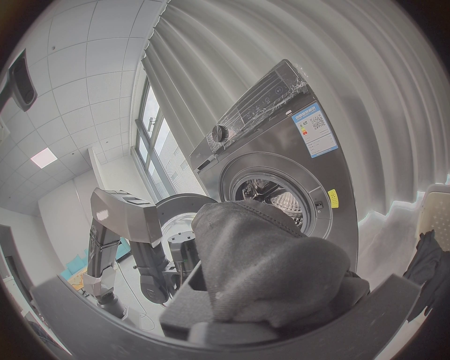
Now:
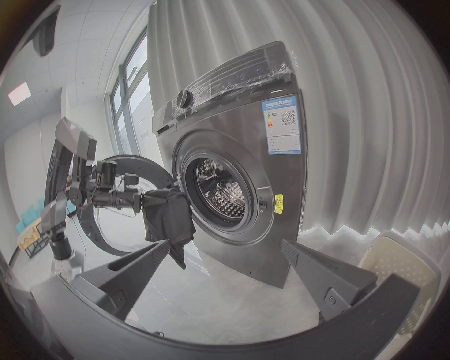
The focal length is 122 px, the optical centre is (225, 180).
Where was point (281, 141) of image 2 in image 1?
[318, 143]
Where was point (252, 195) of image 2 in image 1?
[306, 199]
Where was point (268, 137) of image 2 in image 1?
[306, 143]
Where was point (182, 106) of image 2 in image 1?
[219, 140]
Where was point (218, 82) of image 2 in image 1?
[247, 110]
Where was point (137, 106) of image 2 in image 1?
[160, 151]
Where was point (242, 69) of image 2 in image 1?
[264, 94]
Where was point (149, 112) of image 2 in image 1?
[173, 153]
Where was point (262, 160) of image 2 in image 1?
[307, 165]
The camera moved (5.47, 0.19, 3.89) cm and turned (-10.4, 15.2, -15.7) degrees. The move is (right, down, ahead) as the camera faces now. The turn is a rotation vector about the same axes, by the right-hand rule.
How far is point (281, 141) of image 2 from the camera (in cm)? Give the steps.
In image 1: (318, 143)
Lens distortion: too large to triangulate
Depth by eye ≈ 22.3 cm
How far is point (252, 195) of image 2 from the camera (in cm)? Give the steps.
In image 1: (306, 199)
Lens distortion: too large to triangulate
Depth by eye ≈ 32.8 cm
